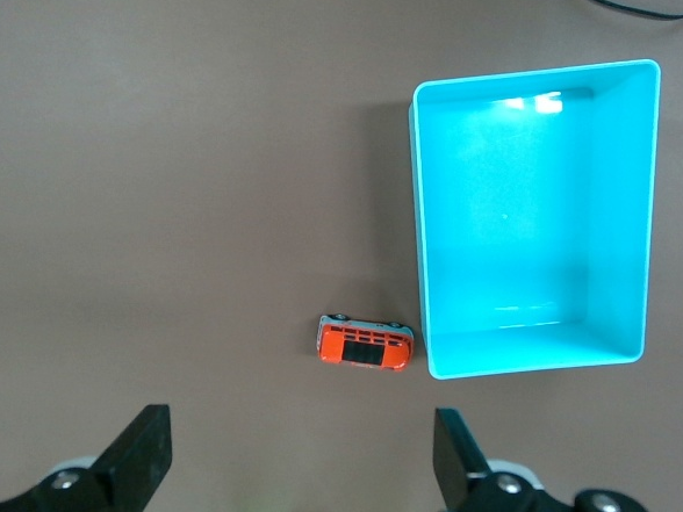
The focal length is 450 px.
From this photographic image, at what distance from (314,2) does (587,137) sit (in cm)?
36.4

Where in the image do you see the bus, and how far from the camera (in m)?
(365,345), 0.551 m

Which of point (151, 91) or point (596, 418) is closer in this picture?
point (151, 91)

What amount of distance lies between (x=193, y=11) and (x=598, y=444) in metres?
0.783

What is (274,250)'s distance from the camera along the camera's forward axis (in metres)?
0.578

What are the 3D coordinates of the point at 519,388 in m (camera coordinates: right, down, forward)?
(0.246, 0.183, 0.622)

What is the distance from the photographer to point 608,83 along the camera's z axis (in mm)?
500

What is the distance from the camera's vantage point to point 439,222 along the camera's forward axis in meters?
0.571

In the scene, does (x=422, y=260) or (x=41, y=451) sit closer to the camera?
(x=422, y=260)

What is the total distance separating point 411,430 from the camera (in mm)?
637

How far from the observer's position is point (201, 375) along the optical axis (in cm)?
61.7

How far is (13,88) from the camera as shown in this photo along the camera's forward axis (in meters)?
0.533

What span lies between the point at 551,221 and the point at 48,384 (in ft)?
2.345

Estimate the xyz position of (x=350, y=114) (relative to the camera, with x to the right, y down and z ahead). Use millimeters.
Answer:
(10, -171, 541)

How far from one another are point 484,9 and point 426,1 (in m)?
0.068

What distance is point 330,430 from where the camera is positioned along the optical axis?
0.637m

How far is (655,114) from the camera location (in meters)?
0.448

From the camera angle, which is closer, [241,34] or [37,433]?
[241,34]
